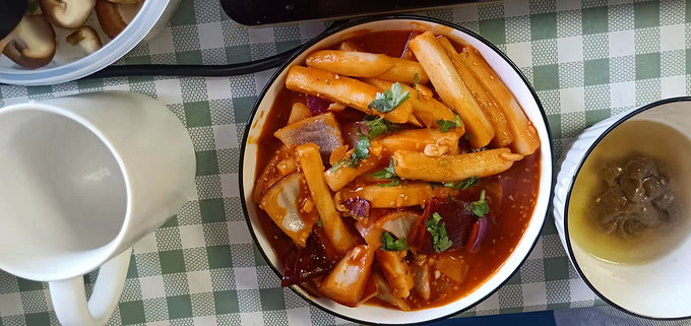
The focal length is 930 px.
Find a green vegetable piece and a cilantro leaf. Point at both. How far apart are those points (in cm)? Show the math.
Green vegetable piece: at (389, 99), depth ≈ 50.0 cm
Cilantro leaf: at (457, 184), depth ≈ 51.7 cm
Gap across the image ≈ 6.0 cm
Depth gap = 51.7 − 50.0 = 1.7 cm
Straight-line distance = √(gap across the image² + depth gap²) = √(6.0² + 1.7²) = 6.2 cm
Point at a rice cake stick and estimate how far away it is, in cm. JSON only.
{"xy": [341, 91], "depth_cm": 51.0}
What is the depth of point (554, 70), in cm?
54.5
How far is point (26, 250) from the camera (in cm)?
49.0
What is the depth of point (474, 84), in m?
0.515
